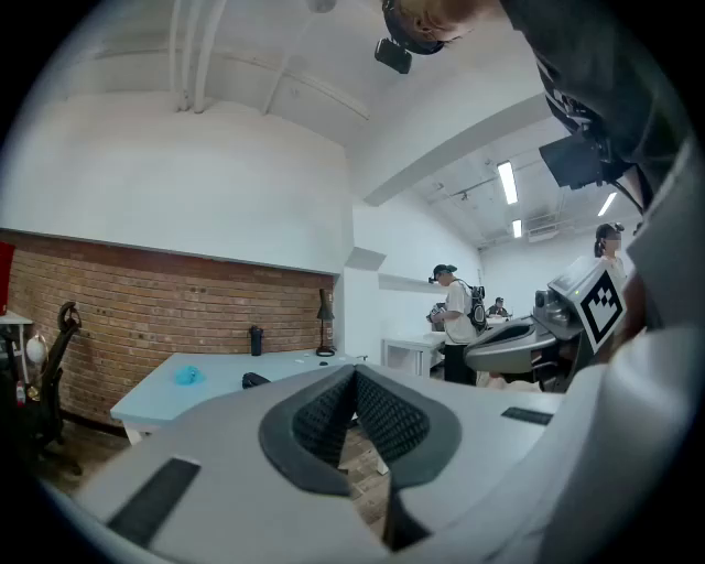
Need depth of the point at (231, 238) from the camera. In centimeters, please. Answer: 97.6 centimeters
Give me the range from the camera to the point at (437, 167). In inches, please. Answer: 43.3 inches
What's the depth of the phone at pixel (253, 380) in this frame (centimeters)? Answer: 56.2 centimeters
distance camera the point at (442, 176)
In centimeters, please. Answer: 230.5 centimeters
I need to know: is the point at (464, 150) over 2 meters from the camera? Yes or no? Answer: no
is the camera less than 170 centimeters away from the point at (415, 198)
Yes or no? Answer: no
